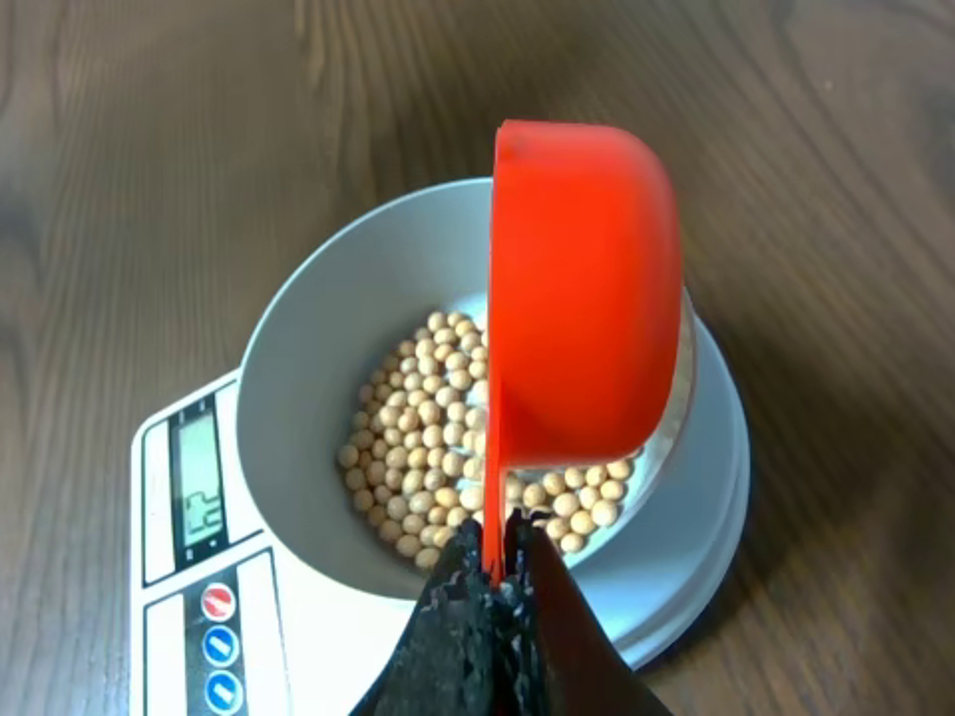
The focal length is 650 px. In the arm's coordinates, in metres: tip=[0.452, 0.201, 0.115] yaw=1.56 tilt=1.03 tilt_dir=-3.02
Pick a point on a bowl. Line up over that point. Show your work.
Bowl: pixel (398, 269)
Going straight down, the gripper lands at: (564, 688)
Offset right in the image ≈ -0.038 m
Offset up in the image ≈ 0.113 m
Image right, in the arm's axes = (cos(yaw), sin(yaw)) = (cos(1.56), sin(1.56)) = (0.011, 1.000)
Image up, in the arm's axes = (-sin(yaw), cos(yaw)) = (-1.000, 0.011)
Move = offset right × image right + offset up × image up = -0.038 × (0.011, 1.000) + 0.113 × (-1.000, 0.011) = (-0.113, -0.037) m
Goal = tip + move = (0.452, 0.201) + (-0.113, -0.037) = (0.339, 0.164) m
Length of the move = √((-0.113)² + (-0.037)²) = 0.119 m
Lined up to begin with (within 0.02 m)? 0.119 ≥ 0.02, so no
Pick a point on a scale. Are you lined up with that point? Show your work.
Scale: pixel (261, 643)
Going straight down, the gripper lands at: (564, 688)
Offset right in the image ≈ -0.094 m
Offset up in the image ≈ 0.012 m
Image right, in the arm's axes = (cos(yaw), sin(yaw)) = (cos(1.56), sin(1.56)) = (0.011, 1.000)
Image up, in the arm's axes = (-sin(yaw), cos(yaw)) = (-1.000, 0.011)
Move = offset right × image right + offset up × image up = -0.094 × (0.011, 1.000) + 0.012 × (-1.000, 0.011) = (-0.013, -0.094) m
Goal = tip + move = (0.452, 0.201) + (-0.013, -0.094) = (0.439, 0.107) m
Length of the move = √((-0.013)² + (-0.094)²) = 0.095 m
Lined up (within 0.02 m)? 0.095 ≥ 0.02, so no
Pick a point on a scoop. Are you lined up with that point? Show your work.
Scoop: pixel (585, 231)
Going straight down, the gripper lands at: (564, 688)
Offset right in the image ≈ 0.022 m
Offset up in the image ≈ 0.046 m
Image right, in the arm's axes = (cos(yaw), sin(yaw)) = (cos(1.56), sin(1.56)) = (0.011, 1.000)
Image up, in the arm's axes = (-sin(yaw), cos(yaw)) = (-1.000, 0.011)
Move = offset right × image right + offset up × image up = 0.022 × (0.011, 1.000) + 0.046 × (-1.000, 0.011) = (-0.046, 0.023) m
Goal = tip + move = (0.452, 0.201) + (-0.046, 0.023) = (0.406, 0.224) m
Length of the move = √((-0.046)² + 0.023²) = 0.051 m
Lined up (within 0.02 m)? 0.051 ≥ 0.02, so no
